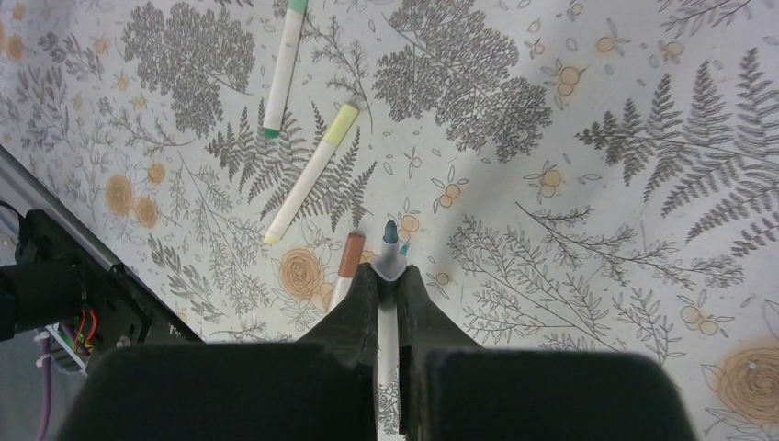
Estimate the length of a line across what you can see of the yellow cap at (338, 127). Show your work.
True size ≈ 3.0 cm
Endpoints: (329, 143), (352, 105)
Size in pixels = √((352 - 329)² + (143 - 105)²) = 44 px
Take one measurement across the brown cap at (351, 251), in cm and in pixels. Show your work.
True size ≈ 3.3 cm
Endpoints: (345, 278), (357, 233)
Size in pixels = √((357 - 345)² + (278 - 233)²) = 47 px
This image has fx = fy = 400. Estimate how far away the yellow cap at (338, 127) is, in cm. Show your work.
Distance = focal length × true size / size in pixels = 400 × 3.0 / 44 = 27.3 cm
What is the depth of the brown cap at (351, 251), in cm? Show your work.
Distance = focal length × true size / size in pixels = 400 × 3.3 / 47 = 28.1 cm
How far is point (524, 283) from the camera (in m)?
0.248
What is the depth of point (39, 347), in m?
0.439
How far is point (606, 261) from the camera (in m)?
0.230
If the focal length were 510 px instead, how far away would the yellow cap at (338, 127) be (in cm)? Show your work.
Distance = focal length × true size / size in pixels = 510 × 3.0 / 44 = 34.8 cm
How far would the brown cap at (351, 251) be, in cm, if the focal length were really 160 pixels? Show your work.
Distance = focal length × true size / size in pixels = 160 × 3.3 / 47 = 11.2 cm
